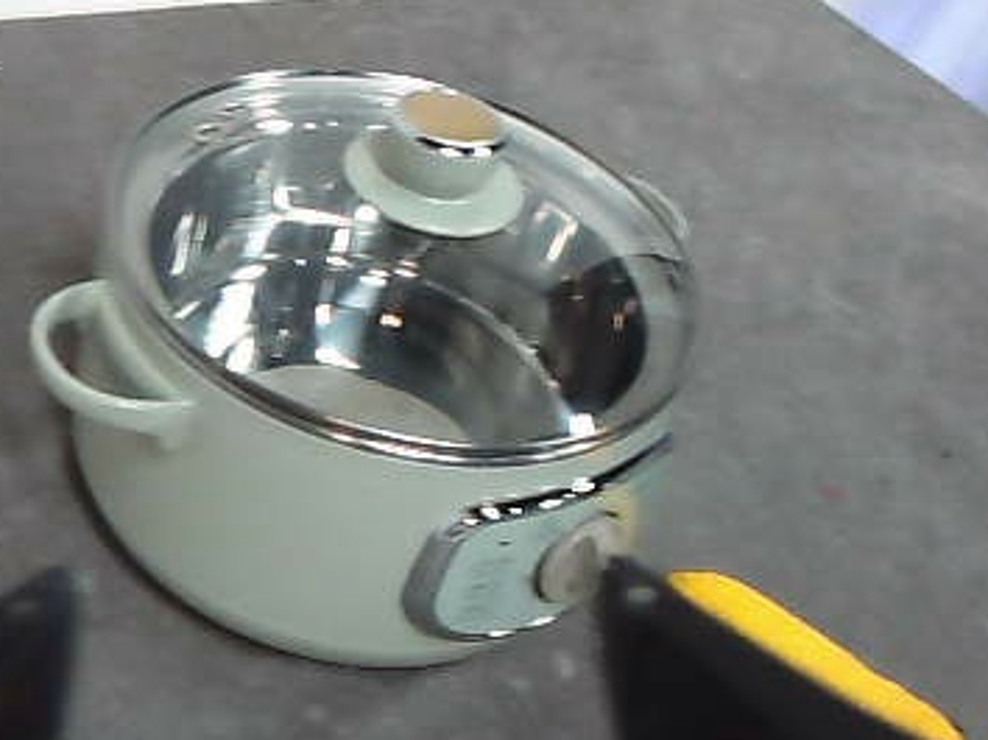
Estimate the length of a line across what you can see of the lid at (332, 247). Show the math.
Real size ≈ 22.9 cm
Opposite edges: (115, 194), (687, 336)
Size in the image = √((687 - 115)² + (336 - 194)²) = 589 px
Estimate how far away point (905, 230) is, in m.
0.85
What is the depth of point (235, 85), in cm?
54.8
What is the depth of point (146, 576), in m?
0.52
